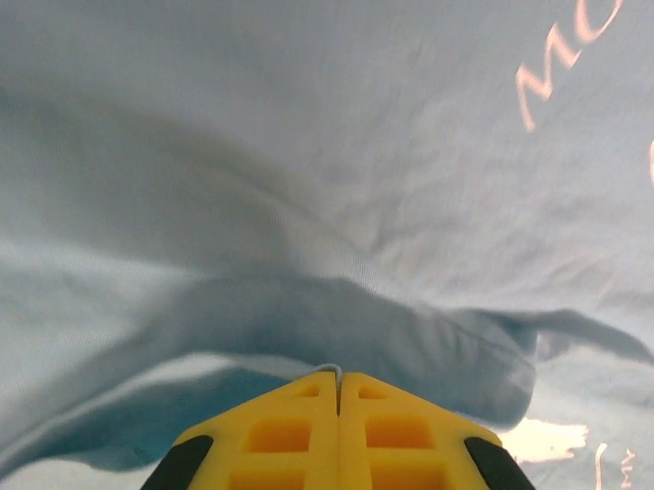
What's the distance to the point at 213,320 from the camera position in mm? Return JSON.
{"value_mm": 120}
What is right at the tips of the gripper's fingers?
A fold of the light blue fabric is at the fingertips.
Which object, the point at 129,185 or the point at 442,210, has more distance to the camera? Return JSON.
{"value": "point at 442,210"}
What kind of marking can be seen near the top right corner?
There are pale pinkish printed letters there.
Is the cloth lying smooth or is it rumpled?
It is rumpled, with raised folds and wrinkles.
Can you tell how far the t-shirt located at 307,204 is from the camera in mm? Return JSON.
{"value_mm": 114}
